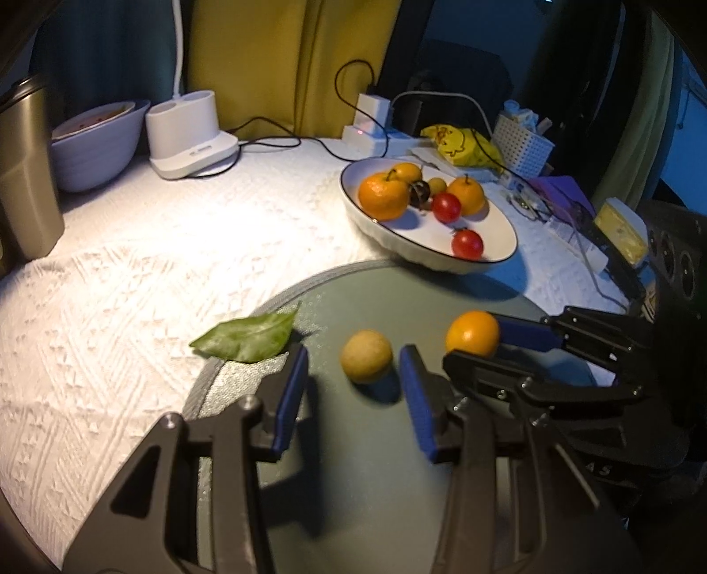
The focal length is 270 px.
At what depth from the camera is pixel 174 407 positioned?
0.102m

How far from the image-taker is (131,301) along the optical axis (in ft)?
0.428

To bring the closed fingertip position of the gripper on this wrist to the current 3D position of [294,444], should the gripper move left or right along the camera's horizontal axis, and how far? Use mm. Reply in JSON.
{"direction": "left", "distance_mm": 26}

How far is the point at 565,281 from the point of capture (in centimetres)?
25.3

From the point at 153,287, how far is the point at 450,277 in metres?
0.216

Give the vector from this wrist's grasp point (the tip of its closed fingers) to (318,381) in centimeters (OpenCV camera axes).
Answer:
(-1.6, 1.4, 0.1)

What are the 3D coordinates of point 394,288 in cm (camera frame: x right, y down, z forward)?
(3.0, 0.2, 18.5)

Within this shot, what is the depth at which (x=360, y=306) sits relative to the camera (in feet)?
0.556

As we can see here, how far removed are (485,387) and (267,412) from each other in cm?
9.7

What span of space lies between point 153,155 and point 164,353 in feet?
0.839

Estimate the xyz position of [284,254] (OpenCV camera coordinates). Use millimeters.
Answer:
(-47, -22, 188)

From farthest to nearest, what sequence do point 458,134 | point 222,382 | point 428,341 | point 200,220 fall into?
point 458,134
point 200,220
point 428,341
point 222,382

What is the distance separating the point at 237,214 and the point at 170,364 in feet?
0.448

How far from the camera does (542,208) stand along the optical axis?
0.345m

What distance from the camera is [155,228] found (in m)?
0.176

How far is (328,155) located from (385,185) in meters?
0.163

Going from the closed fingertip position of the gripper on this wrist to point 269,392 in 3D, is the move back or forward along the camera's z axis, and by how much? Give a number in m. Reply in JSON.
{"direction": "back", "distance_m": 0.046}

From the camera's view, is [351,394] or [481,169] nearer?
[351,394]

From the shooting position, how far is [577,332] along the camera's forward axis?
0.119 m

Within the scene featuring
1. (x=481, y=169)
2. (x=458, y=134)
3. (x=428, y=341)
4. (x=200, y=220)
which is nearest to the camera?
(x=428, y=341)

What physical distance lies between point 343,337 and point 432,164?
12.20 inches

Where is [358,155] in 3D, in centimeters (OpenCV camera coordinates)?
(1.0, -18.0, 34.5)

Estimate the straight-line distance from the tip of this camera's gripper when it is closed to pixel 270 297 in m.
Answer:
0.064

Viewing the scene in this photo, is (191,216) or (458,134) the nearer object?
(191,216)

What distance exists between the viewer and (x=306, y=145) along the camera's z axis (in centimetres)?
33.9

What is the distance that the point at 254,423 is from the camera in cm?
7.2

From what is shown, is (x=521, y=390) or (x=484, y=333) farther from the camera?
(x=484, y=333)
